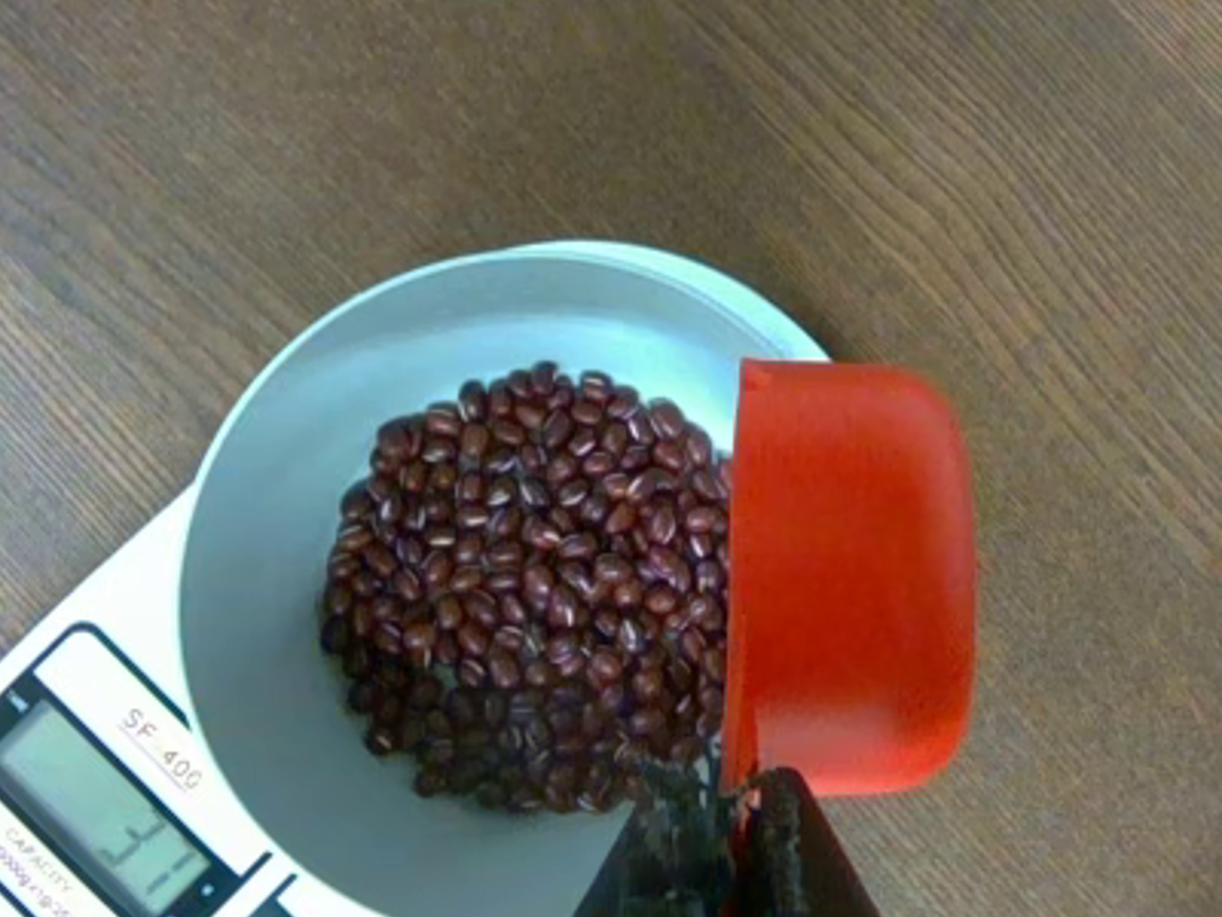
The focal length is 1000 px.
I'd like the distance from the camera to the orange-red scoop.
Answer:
11.4 cm
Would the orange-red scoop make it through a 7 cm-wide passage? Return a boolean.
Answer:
true
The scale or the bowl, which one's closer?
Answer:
the bowl
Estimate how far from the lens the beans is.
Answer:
20.6 cm
